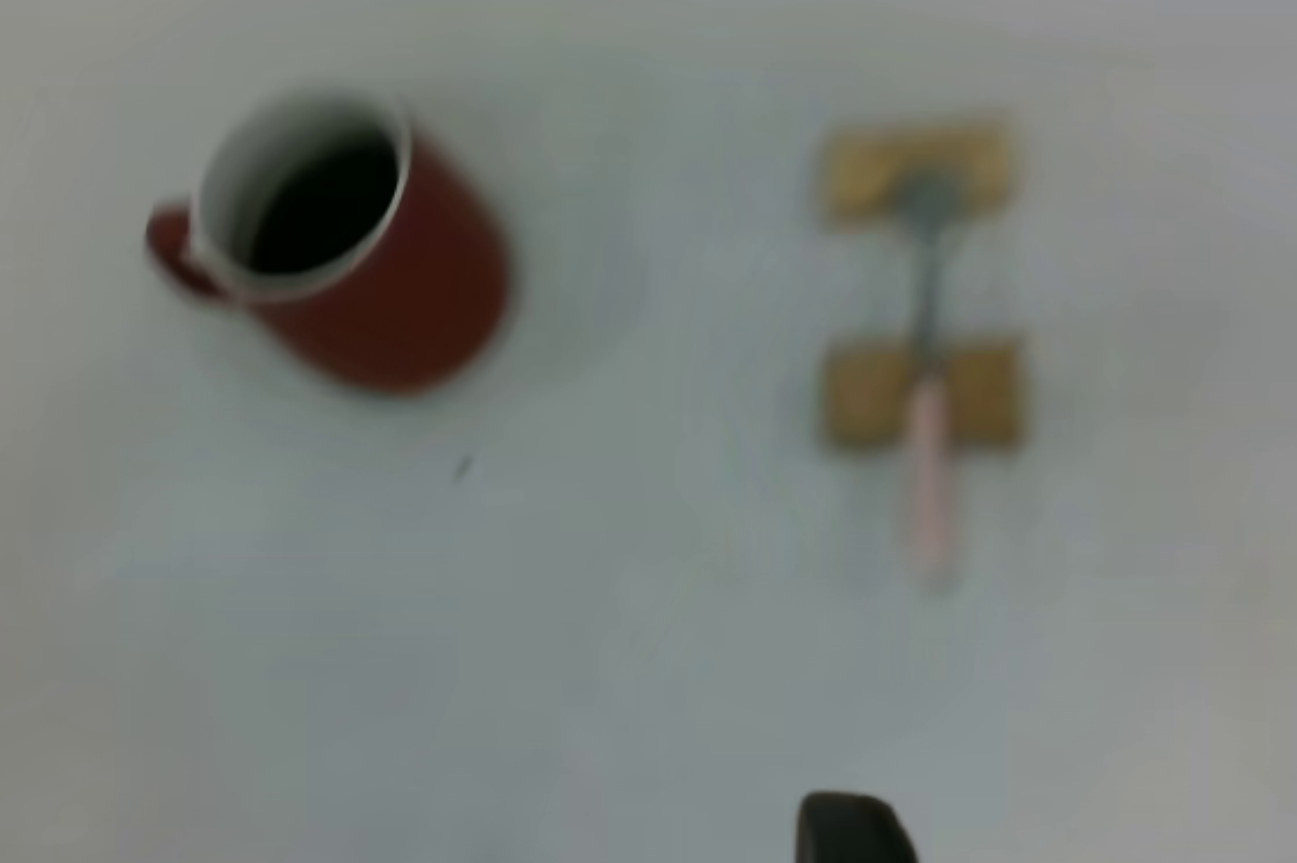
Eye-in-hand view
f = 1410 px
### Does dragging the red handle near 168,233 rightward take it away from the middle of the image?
no

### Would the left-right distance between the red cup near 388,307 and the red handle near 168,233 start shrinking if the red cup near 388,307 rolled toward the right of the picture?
no

